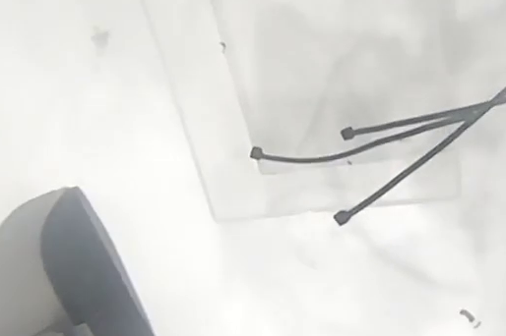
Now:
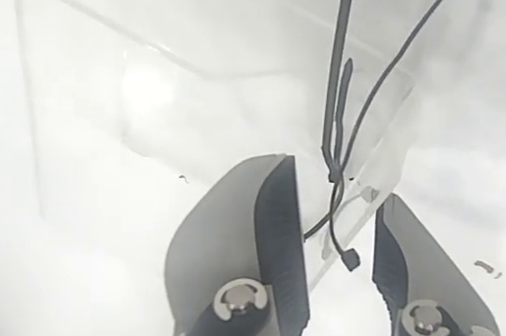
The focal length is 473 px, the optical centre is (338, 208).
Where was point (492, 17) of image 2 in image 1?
[505, 116]
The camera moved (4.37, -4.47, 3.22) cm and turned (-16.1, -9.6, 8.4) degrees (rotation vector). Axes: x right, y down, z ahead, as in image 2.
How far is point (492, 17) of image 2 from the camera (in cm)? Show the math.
In image 1: (505, 116)
Lens distortion: small
Without the rotation = (505, 116) rotated by (16.1, 9.6, -8.4) degrees = (597, -85)
Shift in x = 597 − 492 = 105 px
Pixels from centre = 597 − 338 = 259 px
Depth = (focal length × move right − pixels from centre × move ahead) / shift = (473 × 4.37 − 259 × 3.22) / 105 = (2067.01 − 833.98) / 105 = 1233.03 / 105 = 11.7 cm
